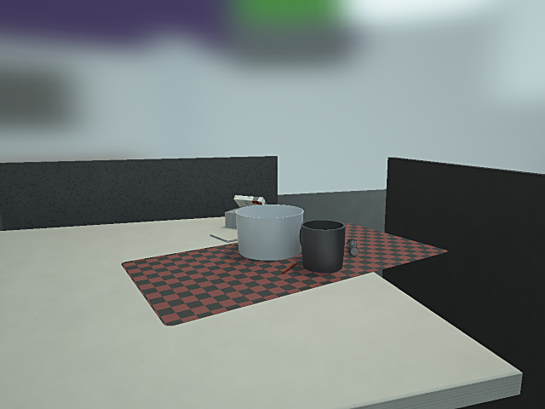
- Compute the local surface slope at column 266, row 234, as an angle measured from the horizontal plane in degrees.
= 87
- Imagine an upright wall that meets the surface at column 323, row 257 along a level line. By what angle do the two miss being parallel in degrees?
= 4
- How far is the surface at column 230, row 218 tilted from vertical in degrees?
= 0
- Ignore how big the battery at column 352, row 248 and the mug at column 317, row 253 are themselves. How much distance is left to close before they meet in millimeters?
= 50
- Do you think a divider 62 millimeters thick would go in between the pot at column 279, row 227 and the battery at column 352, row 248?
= Yes
